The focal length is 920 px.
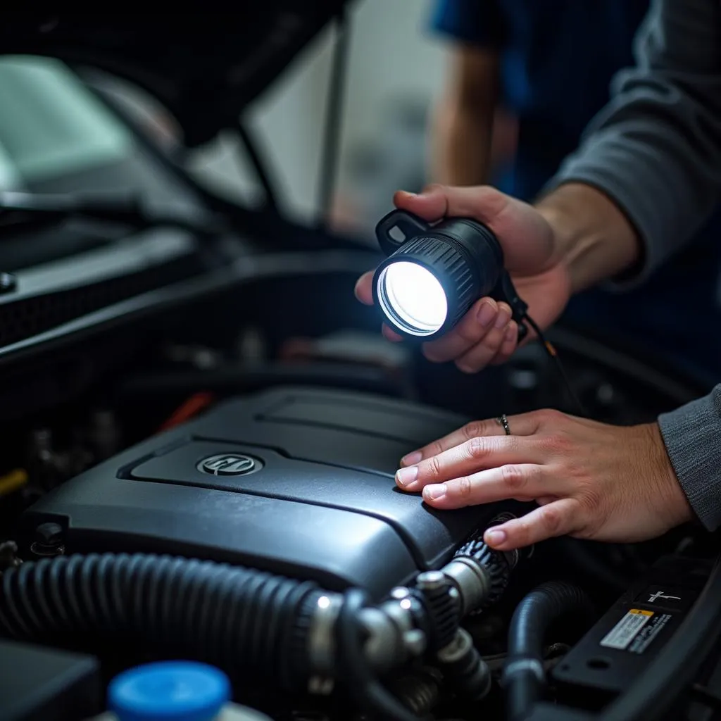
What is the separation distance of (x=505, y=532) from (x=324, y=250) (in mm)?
848

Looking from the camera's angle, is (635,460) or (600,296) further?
(600,296)

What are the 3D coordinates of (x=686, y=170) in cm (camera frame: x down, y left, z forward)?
(-25, -42, 120)

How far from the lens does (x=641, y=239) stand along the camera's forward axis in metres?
1.15

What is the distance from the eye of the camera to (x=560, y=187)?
1.15m

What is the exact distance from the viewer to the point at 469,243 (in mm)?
878

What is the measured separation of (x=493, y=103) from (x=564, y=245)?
86 centimetres

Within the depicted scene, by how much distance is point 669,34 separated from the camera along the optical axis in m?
1.21

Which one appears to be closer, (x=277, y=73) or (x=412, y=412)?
(x=412, y=412)

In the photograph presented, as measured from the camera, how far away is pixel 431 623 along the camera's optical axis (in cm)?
64

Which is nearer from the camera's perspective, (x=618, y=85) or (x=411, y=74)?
(x=618, y=85)

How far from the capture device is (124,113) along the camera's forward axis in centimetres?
155

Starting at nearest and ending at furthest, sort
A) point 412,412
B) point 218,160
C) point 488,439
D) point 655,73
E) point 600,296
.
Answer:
point 488,439 < point 412,412 < point 655,73 < point 600,296 < point 218,160

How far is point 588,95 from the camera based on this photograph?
155 cm

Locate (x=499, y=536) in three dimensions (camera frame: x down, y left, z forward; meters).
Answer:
(0.14, -0.11, 0.75)

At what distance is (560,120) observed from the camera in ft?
5.16

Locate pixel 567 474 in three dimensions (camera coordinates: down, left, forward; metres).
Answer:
(0.10, -0.18, 0.80)

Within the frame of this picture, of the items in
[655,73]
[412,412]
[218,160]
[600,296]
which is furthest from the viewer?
[218,160]

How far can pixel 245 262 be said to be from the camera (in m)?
1.38

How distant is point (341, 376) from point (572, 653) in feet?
1.86

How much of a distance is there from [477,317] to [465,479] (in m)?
0.20

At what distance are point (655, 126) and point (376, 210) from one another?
2878 millimetres

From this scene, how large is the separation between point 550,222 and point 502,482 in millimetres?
420
